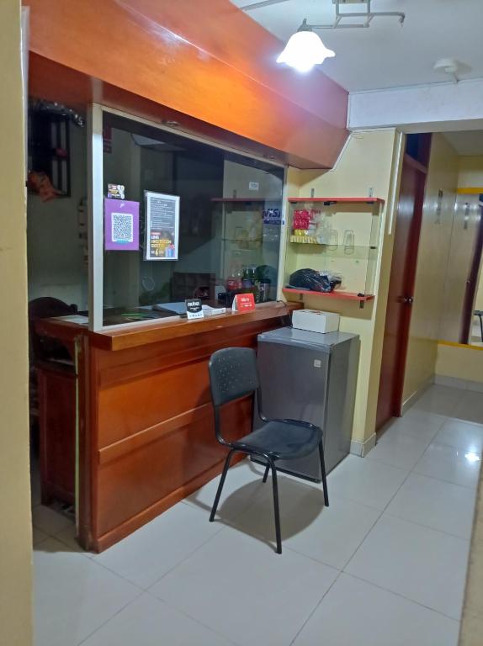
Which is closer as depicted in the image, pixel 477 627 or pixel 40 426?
pixel 477 627

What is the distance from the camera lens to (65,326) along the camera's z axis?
2.21 metres

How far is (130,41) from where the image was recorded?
166cm

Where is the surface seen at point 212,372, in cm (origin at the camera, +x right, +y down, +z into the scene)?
(-16, 26, 247)

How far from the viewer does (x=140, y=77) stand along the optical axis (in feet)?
5.74

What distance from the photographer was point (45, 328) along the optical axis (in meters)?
2.30

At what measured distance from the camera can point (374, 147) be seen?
315 centimetres

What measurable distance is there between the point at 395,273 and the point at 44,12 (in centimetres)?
308

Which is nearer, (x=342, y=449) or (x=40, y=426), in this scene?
(x=40, y=426)

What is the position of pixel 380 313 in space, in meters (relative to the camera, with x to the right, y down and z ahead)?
(1.01, -0.07, 3.35)

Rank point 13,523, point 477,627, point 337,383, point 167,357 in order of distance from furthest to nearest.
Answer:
1. point 337,383
2. point 167,357
3. point 477,627
4. point 13,523

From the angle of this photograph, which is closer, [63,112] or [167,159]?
[167,159]

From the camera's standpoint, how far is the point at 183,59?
187 centimetres

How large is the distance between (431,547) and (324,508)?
0.59m

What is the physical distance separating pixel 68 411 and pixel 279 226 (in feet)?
6.40

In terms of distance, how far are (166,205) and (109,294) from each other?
0.60 meters

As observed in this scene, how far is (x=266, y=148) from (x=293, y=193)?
697mm

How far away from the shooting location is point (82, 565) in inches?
84.0

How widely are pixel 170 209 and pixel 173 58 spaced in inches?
31.7

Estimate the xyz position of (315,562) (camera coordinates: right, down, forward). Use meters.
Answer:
(0.36, 1.16, 2.24)

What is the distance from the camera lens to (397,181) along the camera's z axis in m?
3.21

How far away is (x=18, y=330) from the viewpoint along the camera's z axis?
77 centimetres

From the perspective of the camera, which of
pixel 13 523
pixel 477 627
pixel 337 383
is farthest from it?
pixel 337 383
